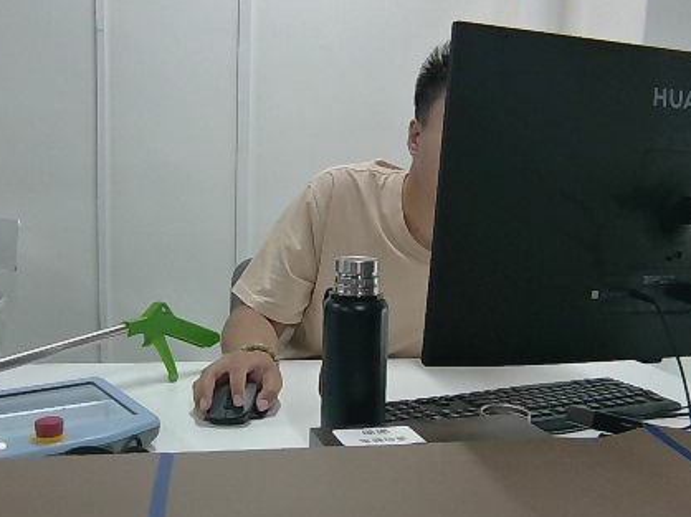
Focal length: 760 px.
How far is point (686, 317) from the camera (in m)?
0.81
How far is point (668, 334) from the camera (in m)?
0.81
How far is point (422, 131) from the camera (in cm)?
114.9
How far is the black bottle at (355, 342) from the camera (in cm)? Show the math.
Real size ≈ 6.5 cm
Edge pixels: (322, 341), (385, 343)
Apparent size = √((385 − 322)² + (343 − 341)²) = 63 px
Depth = focal length × real size / apparent size = 760 × 6.5 / 63 = 78.4 cm
